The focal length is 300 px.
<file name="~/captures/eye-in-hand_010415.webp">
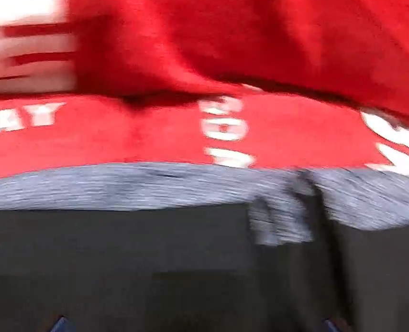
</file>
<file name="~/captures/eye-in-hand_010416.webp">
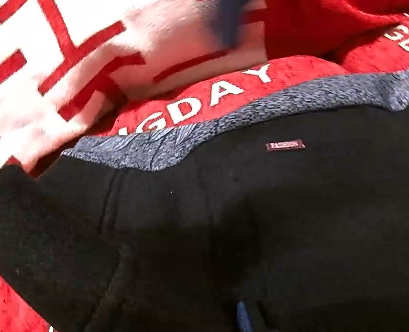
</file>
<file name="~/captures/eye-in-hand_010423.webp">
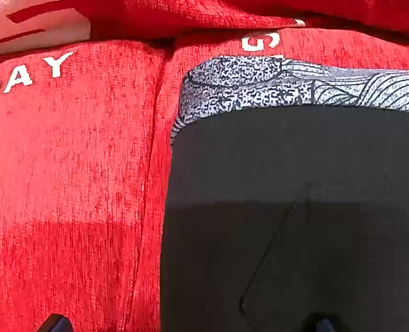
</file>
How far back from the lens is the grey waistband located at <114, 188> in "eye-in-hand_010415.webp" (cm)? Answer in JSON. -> {"value_cm": 20.0}
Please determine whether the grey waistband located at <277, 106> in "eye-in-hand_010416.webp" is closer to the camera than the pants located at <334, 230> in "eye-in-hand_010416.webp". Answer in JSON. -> {"value": false}
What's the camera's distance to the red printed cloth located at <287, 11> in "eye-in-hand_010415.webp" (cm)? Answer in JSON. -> {"value_cm": 21.7}
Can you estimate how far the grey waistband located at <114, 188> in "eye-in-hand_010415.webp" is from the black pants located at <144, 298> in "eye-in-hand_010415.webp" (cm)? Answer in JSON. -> {"value_cm": 7.8}
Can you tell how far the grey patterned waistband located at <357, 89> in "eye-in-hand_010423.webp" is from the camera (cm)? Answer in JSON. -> {"value_cm": 11.5}
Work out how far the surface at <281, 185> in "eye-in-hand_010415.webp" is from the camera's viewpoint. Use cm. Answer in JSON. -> {"value_cm": 22.8}
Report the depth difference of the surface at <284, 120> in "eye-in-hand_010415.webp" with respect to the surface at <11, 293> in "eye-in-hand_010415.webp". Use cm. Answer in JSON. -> {"value_cm": 14.9}
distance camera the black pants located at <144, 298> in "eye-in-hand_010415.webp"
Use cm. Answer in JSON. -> {"value_cm": 17.1}
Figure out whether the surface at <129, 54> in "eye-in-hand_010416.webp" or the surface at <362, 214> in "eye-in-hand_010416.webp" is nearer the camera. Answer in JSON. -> {"value": "surface at <362, 214> in \"eye-in-hand_010416.webp\""}
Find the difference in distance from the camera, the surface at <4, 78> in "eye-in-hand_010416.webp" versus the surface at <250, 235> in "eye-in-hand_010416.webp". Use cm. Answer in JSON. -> {"value_cm": 10.2}
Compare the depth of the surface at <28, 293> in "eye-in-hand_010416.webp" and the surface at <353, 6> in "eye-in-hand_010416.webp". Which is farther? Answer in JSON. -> {"value": "surface at <353, 6> in \"eye-in-hand_010416.webp\""}
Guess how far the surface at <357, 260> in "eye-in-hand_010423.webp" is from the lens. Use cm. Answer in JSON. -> {"value_cm": 9.4}
